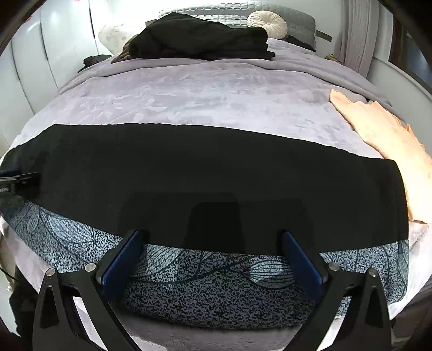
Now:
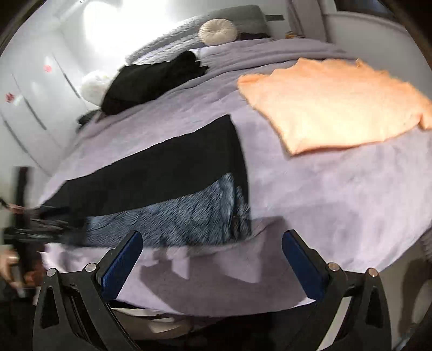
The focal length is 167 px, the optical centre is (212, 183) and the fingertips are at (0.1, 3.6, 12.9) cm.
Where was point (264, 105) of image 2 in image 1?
[380, 145]
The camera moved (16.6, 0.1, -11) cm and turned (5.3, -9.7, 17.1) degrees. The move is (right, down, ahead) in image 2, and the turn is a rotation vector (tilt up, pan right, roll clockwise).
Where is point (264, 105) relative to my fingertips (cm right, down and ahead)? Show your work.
Same point in image 1: (380, 145)
Lens distortion: too large to triangulate
Depth by eye ≈ 22.7 cm
Right of the camera ≈ 7.9 cm
Down from the camera ≈ -12.0 cm
From the fingertips = (right, down, depth) - fingertips = (7.9, -12.0, 22.7) - (0.1, 3.6, 12.9) = (7.8, -15.6, 9.8) cm
Between the fingers? no
